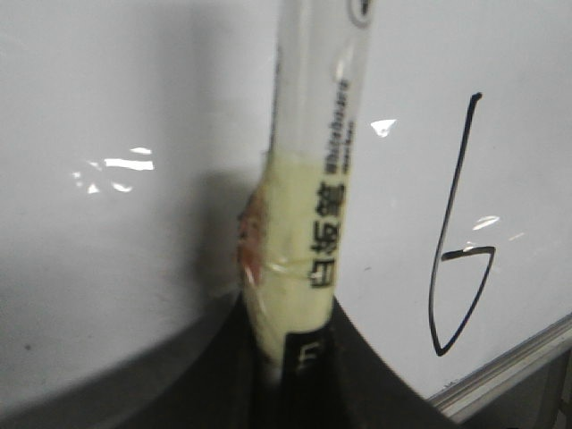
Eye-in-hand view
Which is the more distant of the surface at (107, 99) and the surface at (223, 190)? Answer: surface at (223, 190)
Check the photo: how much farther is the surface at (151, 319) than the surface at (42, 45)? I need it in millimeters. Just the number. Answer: 31
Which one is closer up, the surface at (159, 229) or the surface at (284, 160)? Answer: surface at (284, 160)
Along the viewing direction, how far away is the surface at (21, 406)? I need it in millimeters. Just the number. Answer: 101
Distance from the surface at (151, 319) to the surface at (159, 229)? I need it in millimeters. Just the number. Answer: 25
